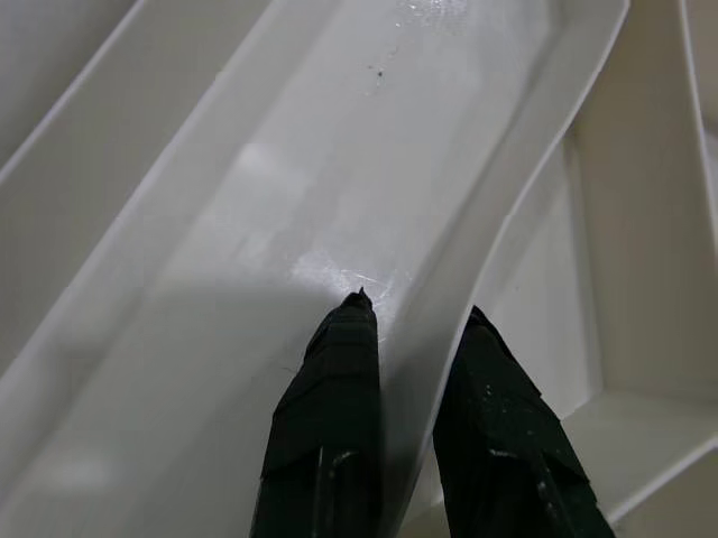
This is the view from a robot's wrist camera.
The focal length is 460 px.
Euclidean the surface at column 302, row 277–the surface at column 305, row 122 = 5.0 centimeters
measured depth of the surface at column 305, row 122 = 13.8 centimeters
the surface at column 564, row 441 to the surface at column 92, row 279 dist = 10.8 centimeters
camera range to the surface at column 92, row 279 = 11.1 centimeters
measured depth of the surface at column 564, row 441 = 6.6 centimeters
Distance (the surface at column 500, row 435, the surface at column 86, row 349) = 9.6 centimeters
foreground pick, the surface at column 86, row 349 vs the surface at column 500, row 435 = The surface at column 500, row 435
